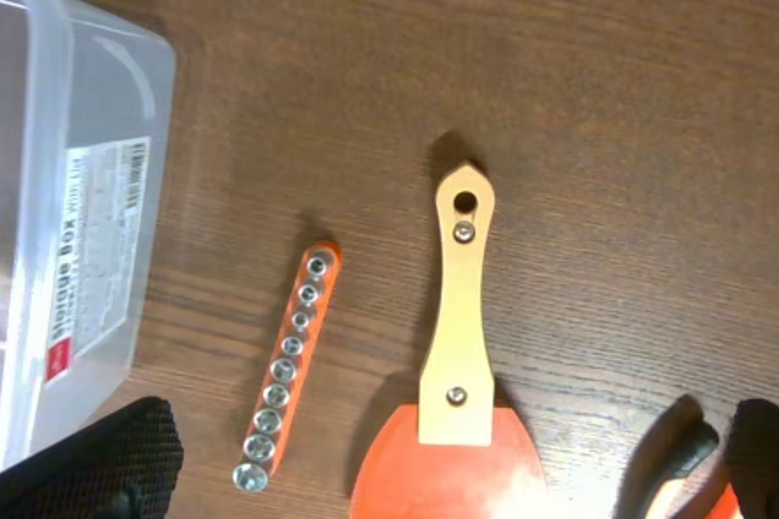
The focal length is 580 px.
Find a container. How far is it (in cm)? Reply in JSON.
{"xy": [34, 80], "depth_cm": 15.7}
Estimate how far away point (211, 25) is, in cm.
24.6
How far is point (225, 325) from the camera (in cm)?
27.0
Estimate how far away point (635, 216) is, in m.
0.261
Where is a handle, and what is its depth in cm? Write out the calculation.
Pixel: (458, 380)
Opposite edges: (454, 443), (466, 164)
Apparent size = √((466 − 454)² + (443 − 164)²) = 279 px
Actual size ≈ 13.1 cm
Distance = focal length × actual size ÷ apparent size = 580 × 13.1 ÷ 279 = 27.2 cm
